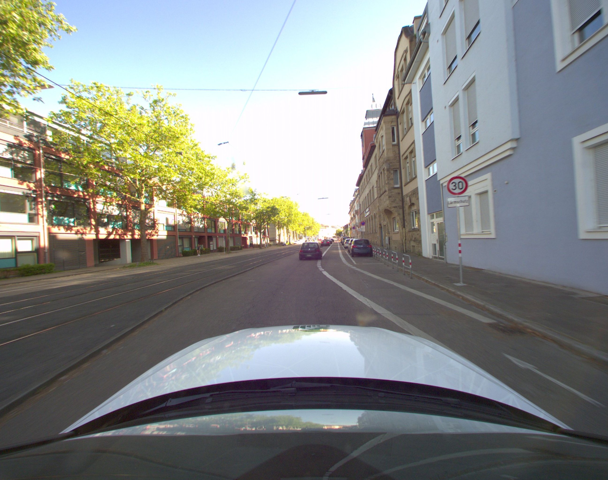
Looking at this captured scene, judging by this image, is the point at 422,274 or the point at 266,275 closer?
the point at 422,274

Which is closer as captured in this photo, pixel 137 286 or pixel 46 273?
pixel 137 286

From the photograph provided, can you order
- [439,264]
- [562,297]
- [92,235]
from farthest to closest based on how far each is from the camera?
1. [92,235]
2. [439,264]
3. [562,297]

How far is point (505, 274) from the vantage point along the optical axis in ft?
23.8

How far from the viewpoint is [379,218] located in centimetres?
2966

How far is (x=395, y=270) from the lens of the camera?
1040 centimetres

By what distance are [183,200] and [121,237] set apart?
320 inches

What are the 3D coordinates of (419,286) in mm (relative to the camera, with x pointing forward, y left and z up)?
(6908, -3378, -1446)

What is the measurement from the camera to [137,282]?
30.5ft

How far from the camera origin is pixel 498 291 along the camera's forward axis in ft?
18.4

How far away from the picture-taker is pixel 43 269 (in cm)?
1658

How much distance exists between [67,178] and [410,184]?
30.4 metres

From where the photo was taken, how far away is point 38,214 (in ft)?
58.5

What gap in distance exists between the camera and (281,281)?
8237mm

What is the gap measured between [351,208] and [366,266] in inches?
2552

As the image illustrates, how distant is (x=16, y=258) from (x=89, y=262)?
4.87m

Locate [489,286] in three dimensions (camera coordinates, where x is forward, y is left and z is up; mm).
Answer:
(6154, -4894, -1277)

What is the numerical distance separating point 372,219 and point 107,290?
33.9 meters

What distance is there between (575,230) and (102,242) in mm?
40919

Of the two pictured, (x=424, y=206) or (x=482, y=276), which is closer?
(x=482, y=276)

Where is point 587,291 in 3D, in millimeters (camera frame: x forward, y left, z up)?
(4935, -6048, -1138)

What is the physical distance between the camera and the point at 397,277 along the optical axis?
8535mm

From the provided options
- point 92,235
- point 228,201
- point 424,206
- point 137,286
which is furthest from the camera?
point 228,201
